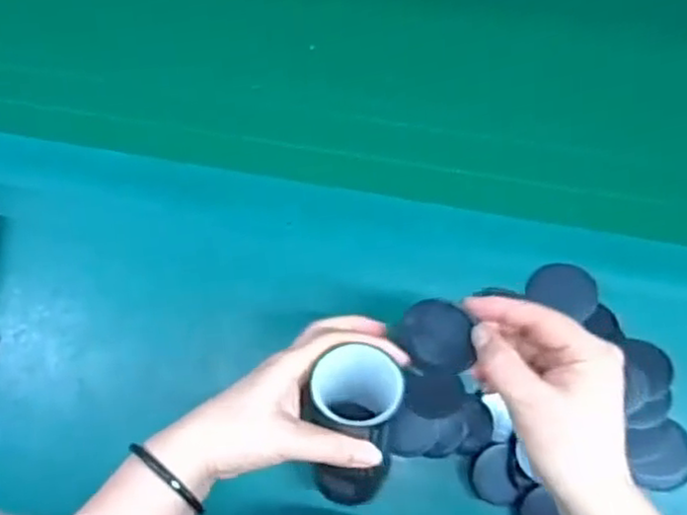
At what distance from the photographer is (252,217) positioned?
67.4 centimetres

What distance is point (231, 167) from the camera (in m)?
0.677

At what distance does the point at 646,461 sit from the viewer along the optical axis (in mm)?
597

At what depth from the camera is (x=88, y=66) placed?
64.3 centimetres

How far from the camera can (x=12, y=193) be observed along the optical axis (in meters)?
0.599

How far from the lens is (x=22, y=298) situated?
1.894 feet

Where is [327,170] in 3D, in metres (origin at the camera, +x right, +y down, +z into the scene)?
(-0.021, -0.085, 0.693)

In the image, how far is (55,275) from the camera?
58.5 cm

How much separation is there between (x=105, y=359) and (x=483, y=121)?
425 mm

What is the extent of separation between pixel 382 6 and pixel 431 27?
0.052 meters

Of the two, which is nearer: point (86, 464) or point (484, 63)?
point (86, 464)

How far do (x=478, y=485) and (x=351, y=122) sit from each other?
355 mm

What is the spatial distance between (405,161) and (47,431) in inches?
16.67

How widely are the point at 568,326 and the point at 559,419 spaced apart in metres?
0.054

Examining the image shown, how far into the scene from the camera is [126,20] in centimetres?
65.8

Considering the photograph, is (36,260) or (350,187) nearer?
(36,260)

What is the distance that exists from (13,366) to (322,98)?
0.392 meters

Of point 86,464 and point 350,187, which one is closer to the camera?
point 86,464

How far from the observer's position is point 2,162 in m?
0.607

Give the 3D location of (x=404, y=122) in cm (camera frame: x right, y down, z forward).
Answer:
(5.1, -12.8, 70.2)

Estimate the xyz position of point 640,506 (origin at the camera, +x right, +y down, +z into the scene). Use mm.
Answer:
(156, 137, 402)
